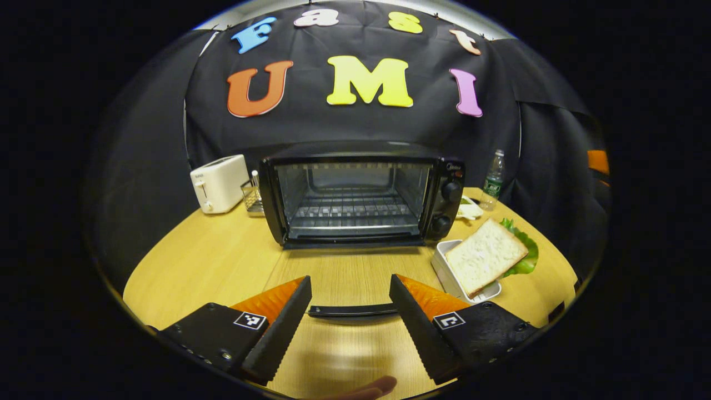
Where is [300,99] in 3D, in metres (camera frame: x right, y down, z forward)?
(-0.195, -0.441, 0.528)

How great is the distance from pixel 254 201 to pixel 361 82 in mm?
595

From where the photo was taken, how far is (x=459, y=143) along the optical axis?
0.618m

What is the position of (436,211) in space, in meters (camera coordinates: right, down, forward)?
(0.142, 0.014, 0.276)

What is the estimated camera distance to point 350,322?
18.5 cm

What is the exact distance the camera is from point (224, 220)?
16.03 inches

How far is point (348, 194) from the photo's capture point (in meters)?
0.475

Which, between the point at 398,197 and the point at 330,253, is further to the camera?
the point at 398,197

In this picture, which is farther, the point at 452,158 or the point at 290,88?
the point at 290,88

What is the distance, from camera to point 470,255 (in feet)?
0.680

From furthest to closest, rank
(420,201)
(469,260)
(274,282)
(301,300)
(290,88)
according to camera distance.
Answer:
(290,88), (420,201), (274,282), (469,260), (301,300)

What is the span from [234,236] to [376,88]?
0.707 meters

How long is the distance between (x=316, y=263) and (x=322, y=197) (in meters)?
0.215

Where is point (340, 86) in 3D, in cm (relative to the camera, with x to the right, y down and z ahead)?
(-4.7, -49.0, 51.5)

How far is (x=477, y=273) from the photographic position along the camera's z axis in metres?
0.178

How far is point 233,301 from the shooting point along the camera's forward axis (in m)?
0.188

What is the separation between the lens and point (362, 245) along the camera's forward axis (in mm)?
318

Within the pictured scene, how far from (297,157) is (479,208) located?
0.494 metres

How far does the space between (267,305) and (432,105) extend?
783mm

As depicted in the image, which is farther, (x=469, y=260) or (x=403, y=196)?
(x=403, y=196)

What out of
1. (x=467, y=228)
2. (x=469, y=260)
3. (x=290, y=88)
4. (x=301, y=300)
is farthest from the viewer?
(x=290, y=88)

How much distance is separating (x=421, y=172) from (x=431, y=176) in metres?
0.037

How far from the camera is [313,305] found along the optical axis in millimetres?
210
